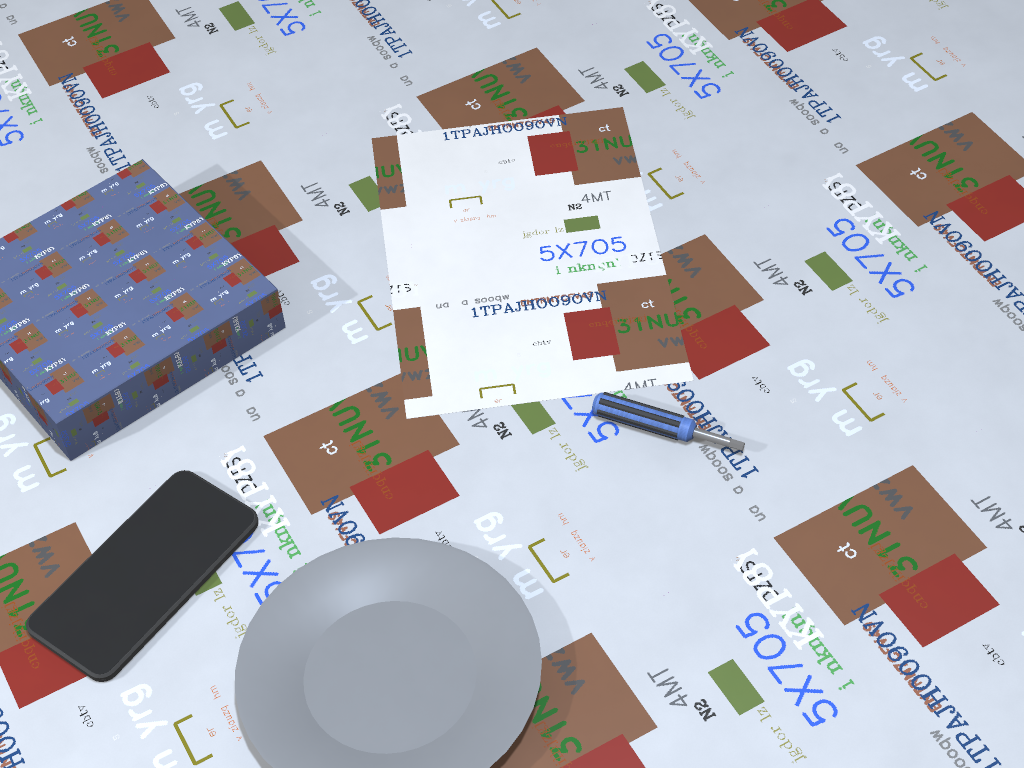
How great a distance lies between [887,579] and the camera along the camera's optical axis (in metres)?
1.19

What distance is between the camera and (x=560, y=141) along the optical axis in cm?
146.3

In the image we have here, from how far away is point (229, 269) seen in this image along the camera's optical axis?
132.7 centimetres

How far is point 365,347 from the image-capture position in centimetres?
133.3

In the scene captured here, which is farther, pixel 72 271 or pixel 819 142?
pixel 819 142

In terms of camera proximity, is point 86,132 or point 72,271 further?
point 86,132

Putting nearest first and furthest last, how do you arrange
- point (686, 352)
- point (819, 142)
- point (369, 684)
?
1. point (369, 684)
2. point (686, 352)
3. point (819, 142)

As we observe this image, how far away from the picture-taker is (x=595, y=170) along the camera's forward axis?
4.724 feet

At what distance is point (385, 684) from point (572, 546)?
0.529ft

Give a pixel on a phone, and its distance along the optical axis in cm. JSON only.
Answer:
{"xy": [142, 575], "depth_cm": 120.3}

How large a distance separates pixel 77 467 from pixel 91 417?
1.55 inches

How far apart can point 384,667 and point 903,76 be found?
2.265 feet

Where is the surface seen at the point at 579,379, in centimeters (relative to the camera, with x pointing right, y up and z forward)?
(4.9, 0.3, 130.4)

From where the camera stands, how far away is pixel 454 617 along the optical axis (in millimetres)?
1176

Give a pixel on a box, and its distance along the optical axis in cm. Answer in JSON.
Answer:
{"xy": [122, 307], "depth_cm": 130.7}

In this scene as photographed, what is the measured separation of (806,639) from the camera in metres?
1.16

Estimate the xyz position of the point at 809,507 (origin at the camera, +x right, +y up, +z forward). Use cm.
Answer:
(20.4, -8.5, 122.5)

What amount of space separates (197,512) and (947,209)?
0.62 meters

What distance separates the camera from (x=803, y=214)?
1399 millimetres
